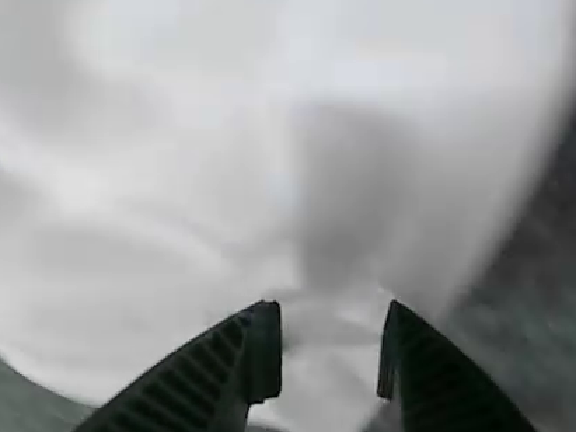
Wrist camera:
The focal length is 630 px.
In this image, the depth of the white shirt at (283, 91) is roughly eleven centimetres.
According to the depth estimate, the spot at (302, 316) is fourteen centimetres from the camera.
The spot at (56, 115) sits twelve centimetres from the camera.
